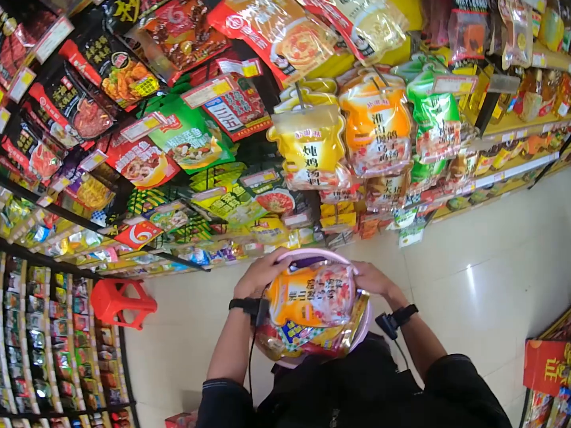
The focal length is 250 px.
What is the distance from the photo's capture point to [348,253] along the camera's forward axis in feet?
4.83

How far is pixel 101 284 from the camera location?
1.35 meters

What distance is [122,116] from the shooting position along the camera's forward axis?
431mm

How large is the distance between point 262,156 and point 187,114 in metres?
0.31

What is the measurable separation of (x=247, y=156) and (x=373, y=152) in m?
0.45

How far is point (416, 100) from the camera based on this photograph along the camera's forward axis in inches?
15.63

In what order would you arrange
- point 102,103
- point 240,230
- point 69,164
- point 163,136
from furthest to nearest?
point 240,230 > point 69,164 > point 163,136 > point 102,103

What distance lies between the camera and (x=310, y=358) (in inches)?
19.43

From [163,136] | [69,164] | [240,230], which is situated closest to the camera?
[163,136]

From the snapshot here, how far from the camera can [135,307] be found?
1.50 m

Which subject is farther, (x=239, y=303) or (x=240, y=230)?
(x=240, y=230)

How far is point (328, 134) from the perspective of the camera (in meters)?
0.42

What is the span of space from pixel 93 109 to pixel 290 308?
2.037ft

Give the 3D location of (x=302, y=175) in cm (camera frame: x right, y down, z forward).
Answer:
(3.4, -7.6, 48.6)

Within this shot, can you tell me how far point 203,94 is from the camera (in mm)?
387

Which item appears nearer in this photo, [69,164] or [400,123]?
[400,123]

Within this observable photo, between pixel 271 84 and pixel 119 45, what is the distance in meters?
0.30

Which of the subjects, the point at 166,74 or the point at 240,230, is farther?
the point at 240,230

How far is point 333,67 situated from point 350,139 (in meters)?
0.15

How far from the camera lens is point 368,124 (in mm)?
433

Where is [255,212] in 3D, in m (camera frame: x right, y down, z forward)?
(-0.112, -0.006, 0.905)

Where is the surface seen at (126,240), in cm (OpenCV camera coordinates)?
(-73.3, 12.4, 95.7)

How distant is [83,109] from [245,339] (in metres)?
0.60
